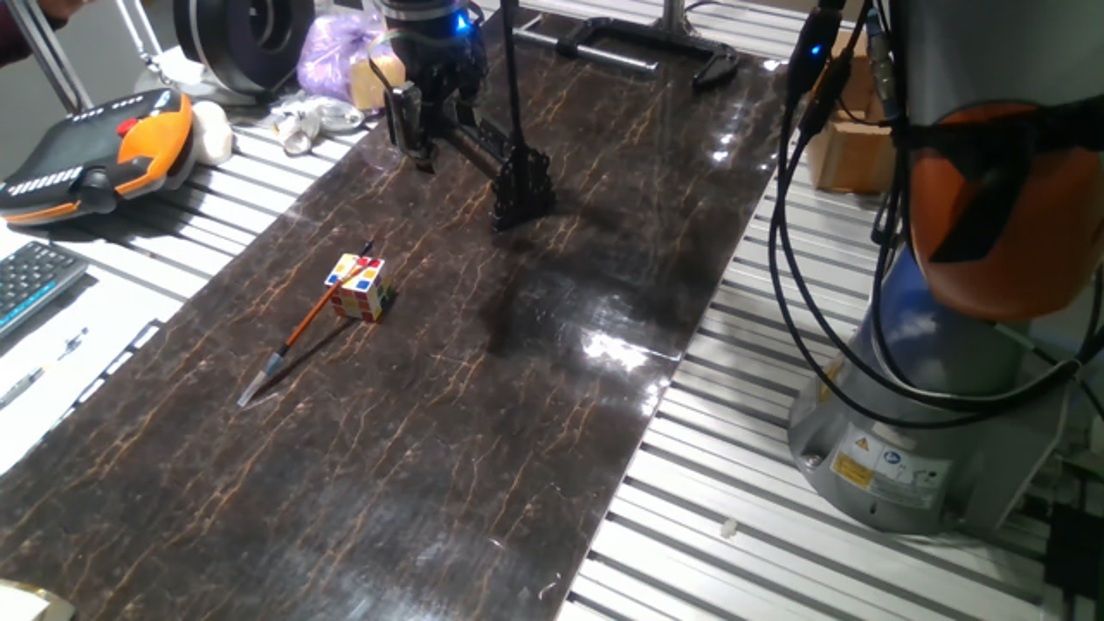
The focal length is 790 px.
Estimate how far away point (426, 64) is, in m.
0.721
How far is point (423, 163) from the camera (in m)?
0.786
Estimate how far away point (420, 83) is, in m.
0.734
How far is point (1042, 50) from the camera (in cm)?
43.2
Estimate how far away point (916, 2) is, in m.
0.467
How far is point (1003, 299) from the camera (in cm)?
48.6
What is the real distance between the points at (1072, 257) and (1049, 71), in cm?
10.8
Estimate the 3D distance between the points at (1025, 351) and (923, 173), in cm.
13.3
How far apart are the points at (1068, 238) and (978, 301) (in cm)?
6.0
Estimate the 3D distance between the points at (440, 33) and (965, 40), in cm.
42.8
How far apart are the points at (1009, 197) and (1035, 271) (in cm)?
4.8
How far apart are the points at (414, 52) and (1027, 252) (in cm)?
51.3
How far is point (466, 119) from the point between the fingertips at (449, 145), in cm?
4.3
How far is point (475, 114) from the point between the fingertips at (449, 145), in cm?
4.5
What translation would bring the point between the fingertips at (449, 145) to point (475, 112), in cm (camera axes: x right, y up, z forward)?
2.6, 3.7, 1.0
